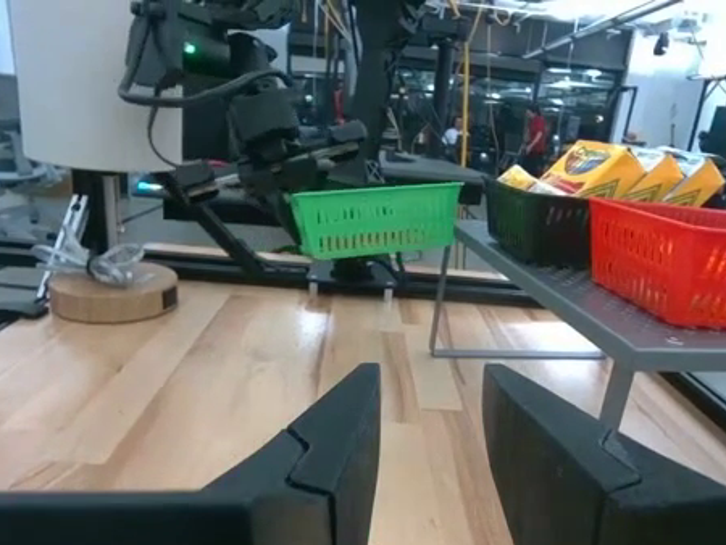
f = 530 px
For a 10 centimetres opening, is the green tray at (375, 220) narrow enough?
Yep

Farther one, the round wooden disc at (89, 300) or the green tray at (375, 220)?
The round wooden disc

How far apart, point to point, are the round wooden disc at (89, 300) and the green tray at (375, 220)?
0.336 metres

